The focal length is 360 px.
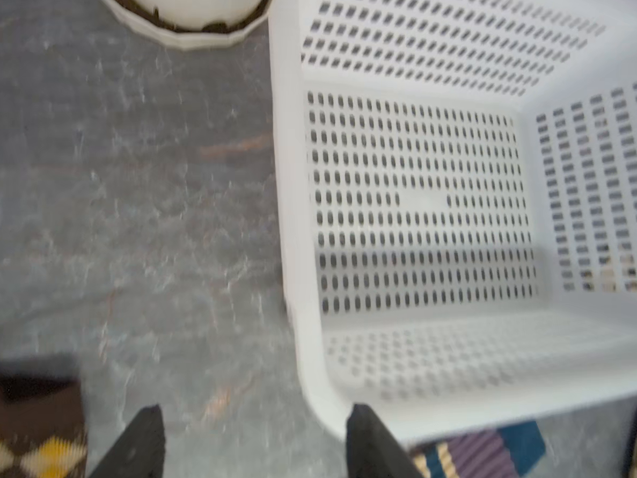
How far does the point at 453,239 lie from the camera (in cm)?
35.7

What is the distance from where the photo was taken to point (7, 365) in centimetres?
18.6

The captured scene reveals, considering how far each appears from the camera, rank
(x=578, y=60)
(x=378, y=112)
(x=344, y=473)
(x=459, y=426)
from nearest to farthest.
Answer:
(x=459, y=426) < (x=344, y=473) < (x=378, y=112) < (x=578, y=60)

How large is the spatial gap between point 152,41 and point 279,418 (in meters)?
0.276

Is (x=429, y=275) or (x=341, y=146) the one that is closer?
(x=341, y=146)

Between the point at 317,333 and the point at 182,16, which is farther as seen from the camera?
the point at 182,16

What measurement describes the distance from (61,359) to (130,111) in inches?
6.35

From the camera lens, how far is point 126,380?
217 mm

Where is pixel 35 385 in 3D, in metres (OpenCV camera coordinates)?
(-0.166, 0.081, 0.188)

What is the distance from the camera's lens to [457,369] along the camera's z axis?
24.4 centimetres

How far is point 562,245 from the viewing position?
1.252 feet

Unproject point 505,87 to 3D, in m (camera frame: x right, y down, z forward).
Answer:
(0.170, -0.134, 0.377)

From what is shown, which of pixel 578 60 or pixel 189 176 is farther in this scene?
pixel 578 60

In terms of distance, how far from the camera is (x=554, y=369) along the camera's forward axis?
0.256m

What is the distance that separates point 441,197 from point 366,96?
10.9 centimetres

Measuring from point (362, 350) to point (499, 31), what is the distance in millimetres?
253

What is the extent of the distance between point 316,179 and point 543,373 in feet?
0.612

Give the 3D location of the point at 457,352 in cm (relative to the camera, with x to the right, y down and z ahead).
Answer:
(9.0, 7.0, 27.0)

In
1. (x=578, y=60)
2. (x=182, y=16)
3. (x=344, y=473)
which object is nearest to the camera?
(x=182, y=16)

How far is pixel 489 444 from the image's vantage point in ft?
1.143

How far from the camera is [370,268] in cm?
30.9

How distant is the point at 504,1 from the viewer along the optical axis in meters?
0.285

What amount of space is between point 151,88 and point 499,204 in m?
0.329
